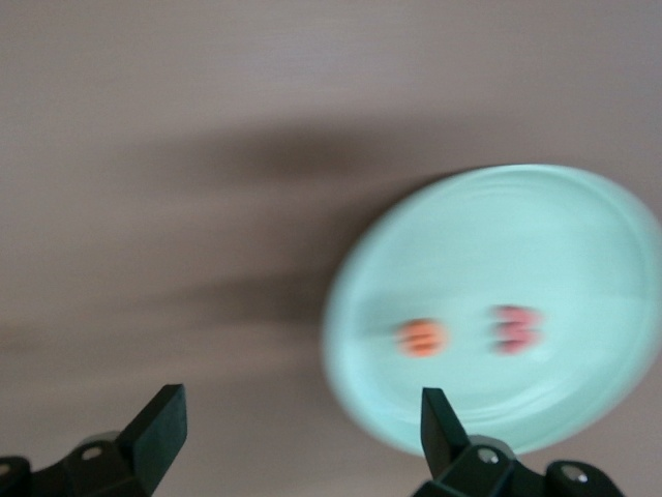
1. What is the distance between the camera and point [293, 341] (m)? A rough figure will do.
0.26 metres
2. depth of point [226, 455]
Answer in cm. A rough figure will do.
29 centimetres
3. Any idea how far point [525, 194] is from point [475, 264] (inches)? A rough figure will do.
2 inches
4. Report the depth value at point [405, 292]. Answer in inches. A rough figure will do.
10 inches
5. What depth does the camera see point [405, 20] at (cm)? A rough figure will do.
20 centimetres
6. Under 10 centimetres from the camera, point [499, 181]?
No
